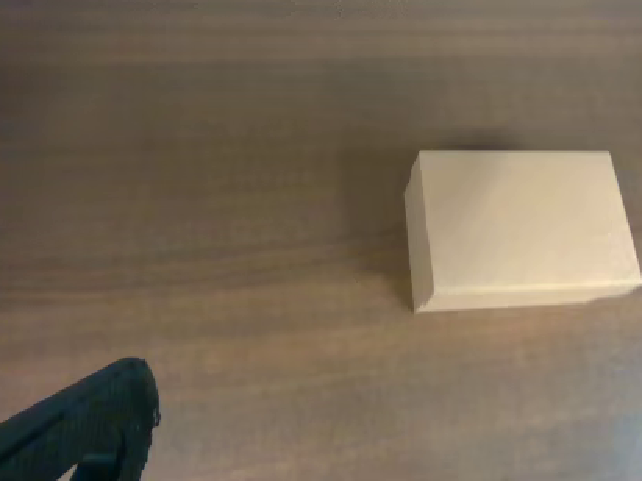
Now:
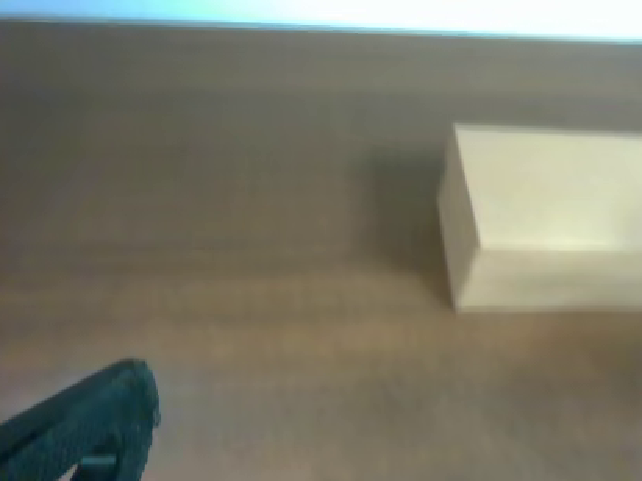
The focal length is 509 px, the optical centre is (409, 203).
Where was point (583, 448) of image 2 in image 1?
[511, 430]
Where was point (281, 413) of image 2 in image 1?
[268, 412]
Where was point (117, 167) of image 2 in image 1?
[92, 171]
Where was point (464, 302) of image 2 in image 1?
[423, 309]
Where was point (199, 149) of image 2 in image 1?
[169, 144]
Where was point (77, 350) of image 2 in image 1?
[89, 366]
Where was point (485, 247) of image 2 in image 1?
[437, 293]
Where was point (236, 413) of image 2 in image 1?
[231, 414]
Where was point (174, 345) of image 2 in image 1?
[172, 357]
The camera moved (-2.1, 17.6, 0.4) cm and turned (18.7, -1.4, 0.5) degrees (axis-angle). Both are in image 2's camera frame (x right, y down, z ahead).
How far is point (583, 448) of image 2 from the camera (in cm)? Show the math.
Same point in image 1: (511, 430)
Lens distortion: small
Without the rotation = (511, 430) rotated by (-18.7, 1.4, -0.5) degrees = (554, 674)
Disparity in y = 674 - 448 = 226 px
Pixels from centre = 674 - 203 = 471 px
Depth = (focal length * move down - pixels from centre * move ahead) / disparity = (509 * 17.6 - 471 * 0.4) / 226 = (8958.4 - 188.4) / 226 = 8770 / 226 = 38.8 cm
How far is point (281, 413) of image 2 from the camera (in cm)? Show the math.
Same point in image 1: (268, 412)
Lens distortion: small
Without the rotation = (268, 412) rotated by (-18.7, 1.4, -0.5) degrees = (254, 645)
Disparity in y = 645 - 413 = 232 px
Pixels from centre = 645 - 203 = 442 px
Depth = (focal length * move down - pixels from centre * move ahead) / disparity = (509 * 17.6 - 442 * 0.4) / 232 = (8958.4 - 176.8) / 232 = 8781.6 / 232 = 37.9 cm
